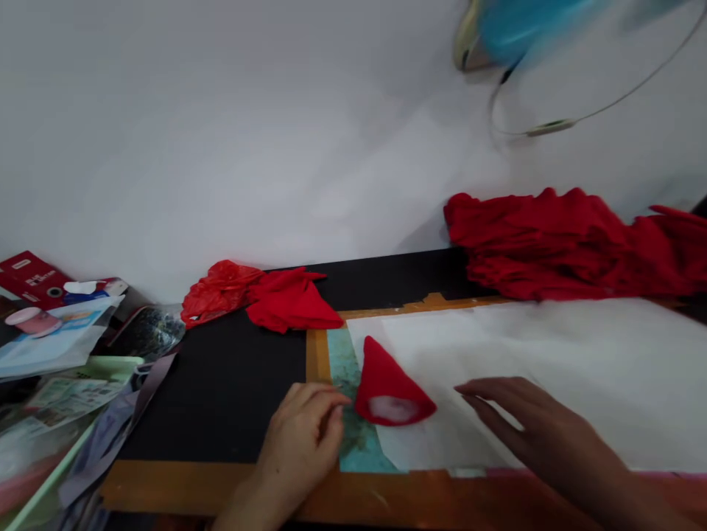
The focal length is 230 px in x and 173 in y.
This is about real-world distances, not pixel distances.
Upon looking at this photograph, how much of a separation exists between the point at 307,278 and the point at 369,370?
302mm

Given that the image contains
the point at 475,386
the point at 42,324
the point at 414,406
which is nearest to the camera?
the point at 475,386

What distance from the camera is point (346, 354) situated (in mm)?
428

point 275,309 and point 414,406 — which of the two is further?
point 275,309

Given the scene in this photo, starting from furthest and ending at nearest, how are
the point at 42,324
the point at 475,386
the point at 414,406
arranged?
the point at 42,324 → the point at 414,406 → the point at 475,386

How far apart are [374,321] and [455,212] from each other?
0.385 m

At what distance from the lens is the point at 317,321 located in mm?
453

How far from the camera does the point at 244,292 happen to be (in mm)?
559

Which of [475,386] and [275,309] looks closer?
[475,386]

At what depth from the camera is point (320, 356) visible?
0.424 m

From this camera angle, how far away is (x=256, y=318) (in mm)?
464

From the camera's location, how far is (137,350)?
629 millimetres

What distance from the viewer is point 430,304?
546 mm

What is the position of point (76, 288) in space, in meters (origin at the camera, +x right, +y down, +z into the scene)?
(-0.863, 0.100, 0.534)

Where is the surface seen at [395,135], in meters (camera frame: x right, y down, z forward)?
(0.076, -0.333, 0.482)

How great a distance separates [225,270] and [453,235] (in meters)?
0.591

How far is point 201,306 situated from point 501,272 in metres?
0.656

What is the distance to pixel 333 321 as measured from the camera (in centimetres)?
47.2

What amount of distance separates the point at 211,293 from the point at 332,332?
0.347 meters

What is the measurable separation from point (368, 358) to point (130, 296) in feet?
2.976

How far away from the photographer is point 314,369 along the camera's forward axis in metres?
0.402

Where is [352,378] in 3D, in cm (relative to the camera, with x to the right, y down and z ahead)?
(-0.5, 24.5, 39.1)

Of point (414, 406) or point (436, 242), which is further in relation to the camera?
point (436, 242)
